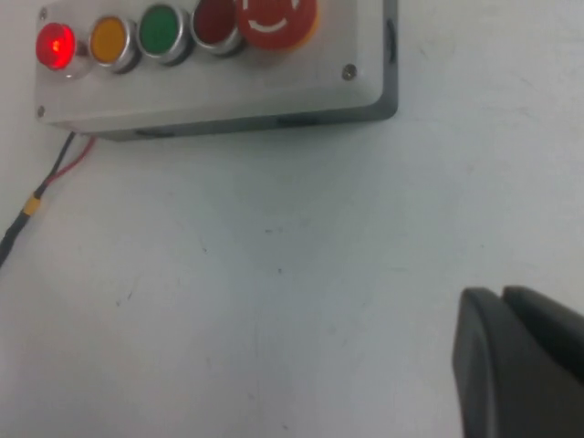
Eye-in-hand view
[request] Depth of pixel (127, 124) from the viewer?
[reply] ~12.4 inches.
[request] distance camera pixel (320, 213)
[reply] ~12.7 inches.
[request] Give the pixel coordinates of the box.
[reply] (229, 87)
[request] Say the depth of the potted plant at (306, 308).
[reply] I can't spot any potted plant.
